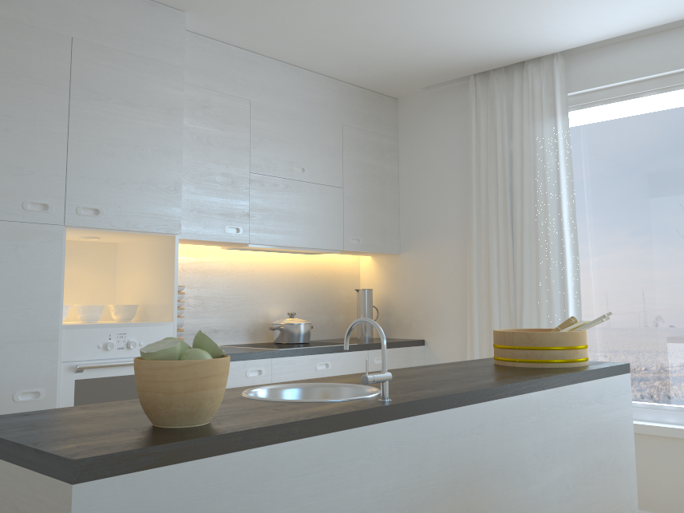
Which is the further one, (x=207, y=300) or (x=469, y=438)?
(x=207, y=300)

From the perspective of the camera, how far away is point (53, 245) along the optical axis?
303cm

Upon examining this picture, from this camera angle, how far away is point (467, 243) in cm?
471

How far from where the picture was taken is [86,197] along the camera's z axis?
3143mm

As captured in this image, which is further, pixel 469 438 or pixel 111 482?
pixel 469 438

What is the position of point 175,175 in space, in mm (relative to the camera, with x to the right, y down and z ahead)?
(-829, -405, 3489)

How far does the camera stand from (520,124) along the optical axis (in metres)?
4.41

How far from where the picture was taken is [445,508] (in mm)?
1954

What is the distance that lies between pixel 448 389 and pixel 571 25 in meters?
2.54

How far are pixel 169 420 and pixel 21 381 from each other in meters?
1.72

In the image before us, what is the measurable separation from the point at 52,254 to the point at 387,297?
2.67 m

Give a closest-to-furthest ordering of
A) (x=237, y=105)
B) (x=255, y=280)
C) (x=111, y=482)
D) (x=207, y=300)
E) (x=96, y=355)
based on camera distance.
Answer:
(x=111, y=482), (x=96, y=355), (x=237, y=105), (x=207, y=300), (x=255, y=280)

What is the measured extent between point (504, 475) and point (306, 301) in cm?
287

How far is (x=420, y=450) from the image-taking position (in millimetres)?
1886

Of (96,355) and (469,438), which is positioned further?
(96,355)

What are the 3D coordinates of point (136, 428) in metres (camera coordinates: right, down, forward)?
(-0.43, 0.36, 1.50)

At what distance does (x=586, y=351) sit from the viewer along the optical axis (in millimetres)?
2859

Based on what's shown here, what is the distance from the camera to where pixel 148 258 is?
12.0 ft

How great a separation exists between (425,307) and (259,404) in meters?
3.19

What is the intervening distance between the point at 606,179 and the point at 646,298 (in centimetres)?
73

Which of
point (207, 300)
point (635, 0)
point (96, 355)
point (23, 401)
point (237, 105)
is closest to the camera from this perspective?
point (23, 401)

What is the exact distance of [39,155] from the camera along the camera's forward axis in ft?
9.82

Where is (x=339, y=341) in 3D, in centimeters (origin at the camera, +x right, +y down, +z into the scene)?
(-2, 57, 483)
